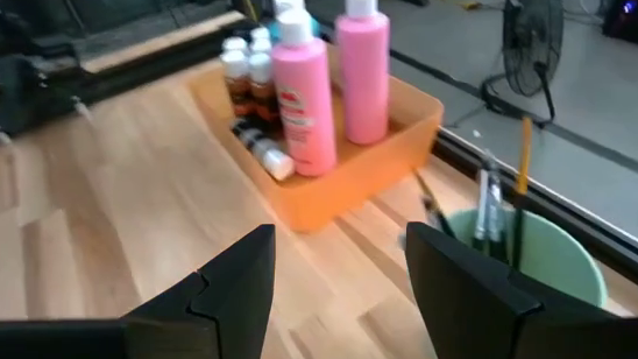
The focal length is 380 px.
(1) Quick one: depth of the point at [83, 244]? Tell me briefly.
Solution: Roughly 0.369 meters from the viewpoint.
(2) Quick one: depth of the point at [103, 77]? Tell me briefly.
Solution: Roughly 0.600 meters from the viewpoint.
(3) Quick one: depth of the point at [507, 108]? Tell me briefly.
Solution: Roughly 1.805 meters from the viewpoint.
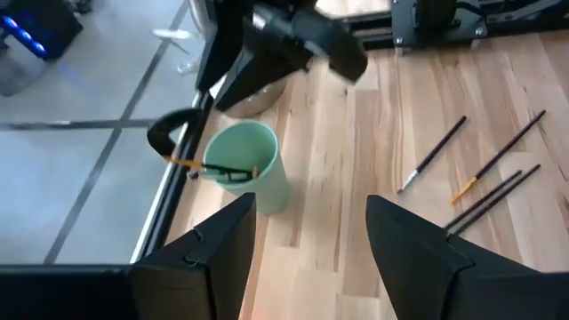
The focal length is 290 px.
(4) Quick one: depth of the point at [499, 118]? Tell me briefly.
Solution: Roughly 0.360 meters from the viewpoint.
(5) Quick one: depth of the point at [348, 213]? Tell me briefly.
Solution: Roughly 0.347 meters from the viewpoint.
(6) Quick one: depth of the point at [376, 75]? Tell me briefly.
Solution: Roughly 0.450 meters from the viewpoint.
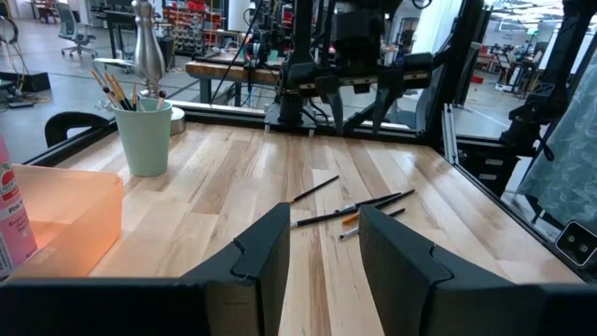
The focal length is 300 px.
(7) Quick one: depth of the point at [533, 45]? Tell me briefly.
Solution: Roughly 3.850 meters from the viewpoint.
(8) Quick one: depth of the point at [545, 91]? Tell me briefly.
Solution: Roughly 0.740 meters from the viewpoint.
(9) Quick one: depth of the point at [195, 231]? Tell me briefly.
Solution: Roughly 0.371 meters from the viewpoint.
